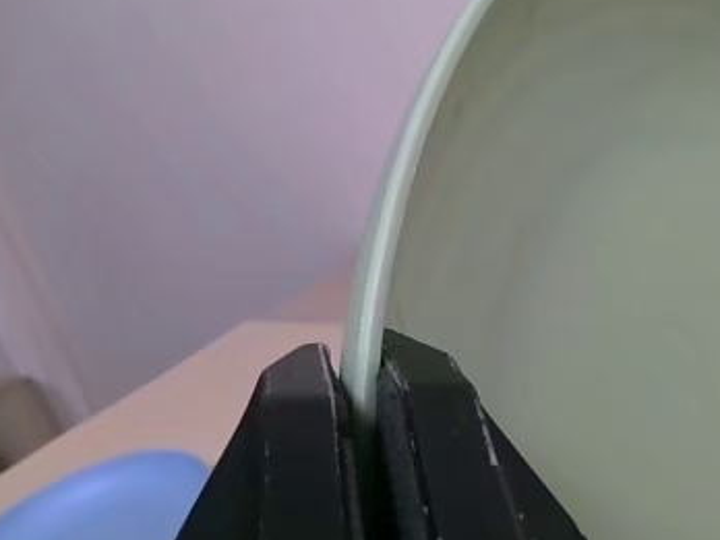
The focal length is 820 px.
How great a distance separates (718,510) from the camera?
5.72 inches

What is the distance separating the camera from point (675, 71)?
0.493 feet

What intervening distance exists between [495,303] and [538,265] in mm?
12

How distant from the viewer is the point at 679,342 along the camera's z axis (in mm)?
145

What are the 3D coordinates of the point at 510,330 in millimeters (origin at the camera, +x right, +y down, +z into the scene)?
(22, 9, 126)

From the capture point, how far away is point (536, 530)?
0.066 metres

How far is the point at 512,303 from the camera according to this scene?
4.99 inches

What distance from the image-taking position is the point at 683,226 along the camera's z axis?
5.92 inches

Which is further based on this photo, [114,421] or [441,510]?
[114,421]

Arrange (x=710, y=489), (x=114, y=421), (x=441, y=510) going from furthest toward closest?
(x=114, y=421), (x=710, y=489), (x=441, y=510)

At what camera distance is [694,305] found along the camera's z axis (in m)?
0.148

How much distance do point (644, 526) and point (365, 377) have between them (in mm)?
76

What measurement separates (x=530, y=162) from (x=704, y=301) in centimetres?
4.5

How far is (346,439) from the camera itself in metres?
0.071

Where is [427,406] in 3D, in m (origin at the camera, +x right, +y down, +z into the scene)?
(0.006, 0.012, 0.075)

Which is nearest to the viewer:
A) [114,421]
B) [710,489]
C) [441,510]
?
[441,510]

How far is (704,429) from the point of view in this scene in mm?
145

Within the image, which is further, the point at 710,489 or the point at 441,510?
the point at 710,489

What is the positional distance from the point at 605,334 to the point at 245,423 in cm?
7.9

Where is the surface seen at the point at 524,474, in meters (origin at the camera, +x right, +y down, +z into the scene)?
(0.014, 0.017, 0.070)

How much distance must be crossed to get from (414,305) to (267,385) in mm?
39

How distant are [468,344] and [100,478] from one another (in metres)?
0.509

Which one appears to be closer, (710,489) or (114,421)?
(710,489)
